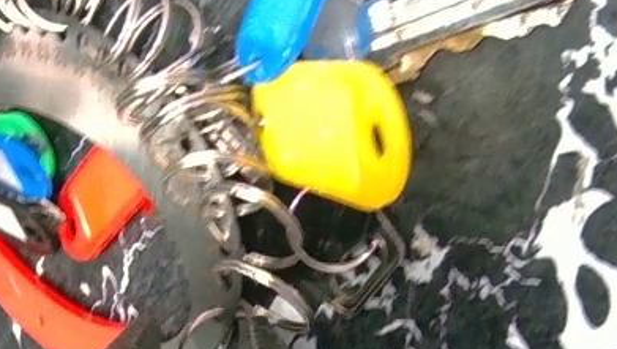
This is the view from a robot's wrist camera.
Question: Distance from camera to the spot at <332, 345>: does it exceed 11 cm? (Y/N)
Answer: Y

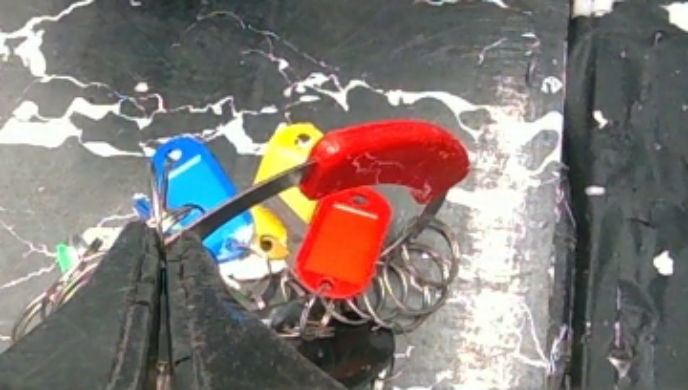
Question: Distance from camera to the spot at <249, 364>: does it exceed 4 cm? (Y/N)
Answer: Y

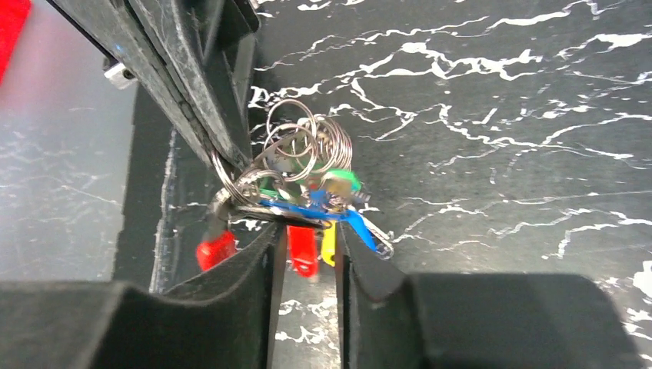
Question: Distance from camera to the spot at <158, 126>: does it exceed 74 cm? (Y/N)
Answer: N

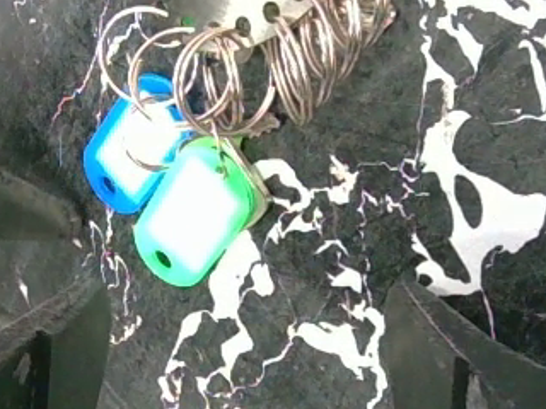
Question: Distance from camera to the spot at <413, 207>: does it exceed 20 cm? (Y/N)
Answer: N

